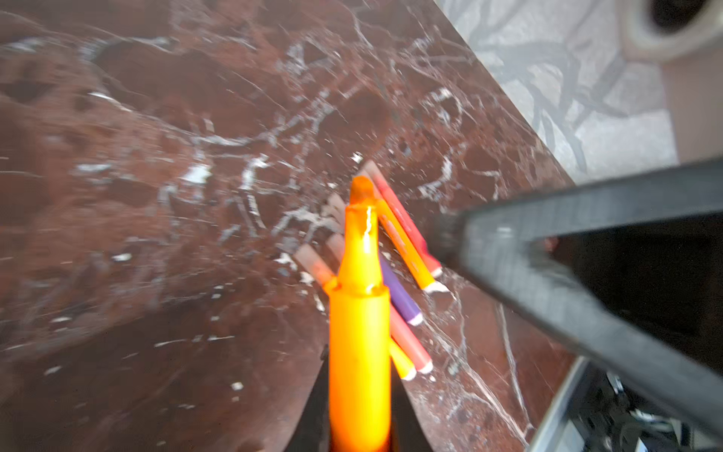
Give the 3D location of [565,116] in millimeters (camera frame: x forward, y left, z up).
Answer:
(507, -411, 202)

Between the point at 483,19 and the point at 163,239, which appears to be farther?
the point at 483,19

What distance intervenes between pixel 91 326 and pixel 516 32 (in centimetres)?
75.0

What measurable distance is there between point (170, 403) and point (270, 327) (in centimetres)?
6.8

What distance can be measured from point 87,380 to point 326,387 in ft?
0.549

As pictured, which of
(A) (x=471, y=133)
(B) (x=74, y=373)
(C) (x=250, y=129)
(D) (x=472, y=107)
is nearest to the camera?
(B) (x=74, y=373)

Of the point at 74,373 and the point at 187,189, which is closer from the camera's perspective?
the point at 74,373

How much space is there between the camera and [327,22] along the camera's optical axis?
0.376 m

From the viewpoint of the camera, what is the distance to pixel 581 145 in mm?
503

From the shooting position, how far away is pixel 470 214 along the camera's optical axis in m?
0.063

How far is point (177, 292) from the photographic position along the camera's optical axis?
17.8 cm

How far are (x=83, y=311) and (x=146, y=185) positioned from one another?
0.089m

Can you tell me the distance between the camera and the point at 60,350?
14.7cm

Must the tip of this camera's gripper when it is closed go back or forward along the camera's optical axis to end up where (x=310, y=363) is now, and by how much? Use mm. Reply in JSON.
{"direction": "forward", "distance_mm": 98}

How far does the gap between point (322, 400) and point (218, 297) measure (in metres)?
0.149

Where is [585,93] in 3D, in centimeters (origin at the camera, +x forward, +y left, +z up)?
(47.5, -42.1, 22.9)

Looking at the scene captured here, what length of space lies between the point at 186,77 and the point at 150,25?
0.228 ft

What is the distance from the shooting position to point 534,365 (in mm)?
269

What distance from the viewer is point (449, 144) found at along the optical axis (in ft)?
1.207

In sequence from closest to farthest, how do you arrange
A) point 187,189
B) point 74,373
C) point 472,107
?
point 74,373
point 187,189
point 472,107

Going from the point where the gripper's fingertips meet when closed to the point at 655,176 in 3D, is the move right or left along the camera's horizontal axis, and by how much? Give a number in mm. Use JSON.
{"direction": "right", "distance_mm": 64}

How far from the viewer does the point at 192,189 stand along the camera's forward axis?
0.689ft

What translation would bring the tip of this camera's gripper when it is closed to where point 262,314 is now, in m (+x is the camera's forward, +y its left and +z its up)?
(0.099, 0.074, -0.013)

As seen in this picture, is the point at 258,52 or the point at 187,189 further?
the point at 258,52

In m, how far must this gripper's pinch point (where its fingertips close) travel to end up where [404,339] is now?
0.132

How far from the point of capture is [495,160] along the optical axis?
399mm

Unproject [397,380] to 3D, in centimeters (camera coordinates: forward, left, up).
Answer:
(7.8, -1.1, -4.5)
